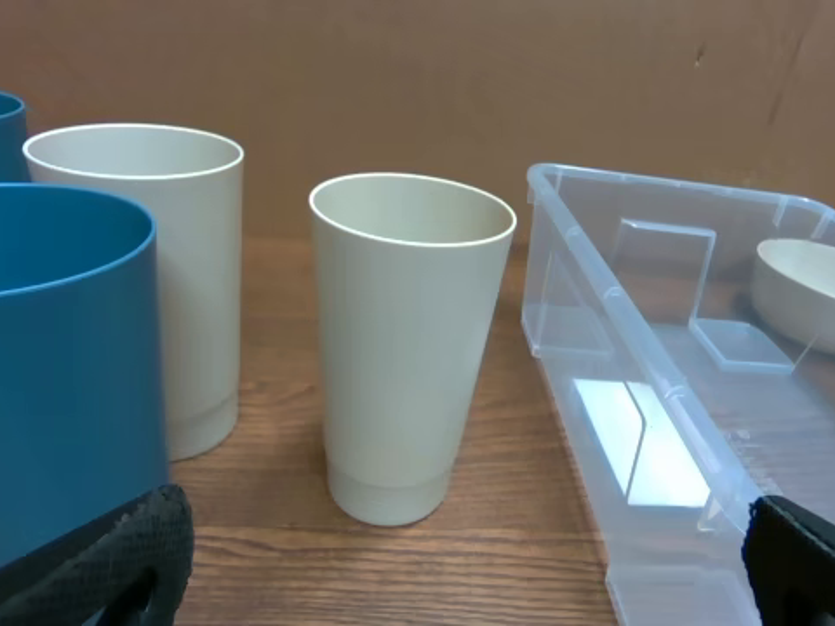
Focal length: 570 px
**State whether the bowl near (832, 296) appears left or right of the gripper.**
Right.

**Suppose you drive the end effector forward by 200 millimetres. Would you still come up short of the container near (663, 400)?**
No.

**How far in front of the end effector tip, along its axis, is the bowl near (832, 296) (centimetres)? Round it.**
33 centimetres.

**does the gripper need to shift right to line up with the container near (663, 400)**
Yes.

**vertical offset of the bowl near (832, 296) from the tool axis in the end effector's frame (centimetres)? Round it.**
11 centimetres down.

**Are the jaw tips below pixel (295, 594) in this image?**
No.

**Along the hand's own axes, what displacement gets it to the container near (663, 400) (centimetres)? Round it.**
7 centimetres to the right; 5 centimetres down; 11 centimetres forward.

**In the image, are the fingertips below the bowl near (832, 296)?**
Yes.

